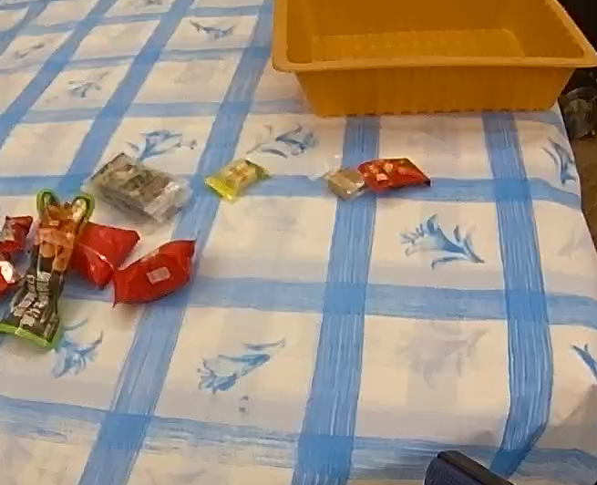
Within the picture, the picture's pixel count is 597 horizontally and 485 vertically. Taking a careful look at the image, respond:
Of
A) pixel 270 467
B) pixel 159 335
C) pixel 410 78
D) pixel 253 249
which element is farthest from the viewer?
pixel 410 78

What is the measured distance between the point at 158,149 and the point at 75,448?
29.7cm

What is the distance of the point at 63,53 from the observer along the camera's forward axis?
77.1cm

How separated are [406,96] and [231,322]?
265 mm

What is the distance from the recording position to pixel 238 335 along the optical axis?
1.410ft

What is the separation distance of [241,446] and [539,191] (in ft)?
0.983

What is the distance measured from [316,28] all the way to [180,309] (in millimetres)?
394

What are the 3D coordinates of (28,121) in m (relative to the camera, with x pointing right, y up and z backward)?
(-0.275, 0.129, -0.657)

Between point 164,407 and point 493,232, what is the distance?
26.0 centimetres

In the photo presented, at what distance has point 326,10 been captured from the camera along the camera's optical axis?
70.2 centimetres

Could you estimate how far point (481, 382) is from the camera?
388mm

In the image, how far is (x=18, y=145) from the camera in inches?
24.57

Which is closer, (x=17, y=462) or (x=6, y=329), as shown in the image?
(x=17, y=462)

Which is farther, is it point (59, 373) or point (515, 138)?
point (515, 138)

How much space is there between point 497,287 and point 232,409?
191mm

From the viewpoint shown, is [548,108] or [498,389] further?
[548,108]

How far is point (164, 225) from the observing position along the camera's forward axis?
514 mm

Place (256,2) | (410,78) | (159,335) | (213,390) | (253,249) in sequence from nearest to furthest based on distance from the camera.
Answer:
(213,390), (159,335), (253,249), (410,78), (256,2)

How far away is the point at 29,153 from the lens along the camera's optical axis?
0.611 meters

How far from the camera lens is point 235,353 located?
0.420 meters

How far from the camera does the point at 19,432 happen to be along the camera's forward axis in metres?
0.383

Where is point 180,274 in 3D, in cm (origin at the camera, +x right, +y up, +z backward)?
(-7.8, -2.1, -44.4)

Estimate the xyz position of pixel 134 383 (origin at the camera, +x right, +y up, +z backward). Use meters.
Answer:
(-0.101, -0.087, -0.407)
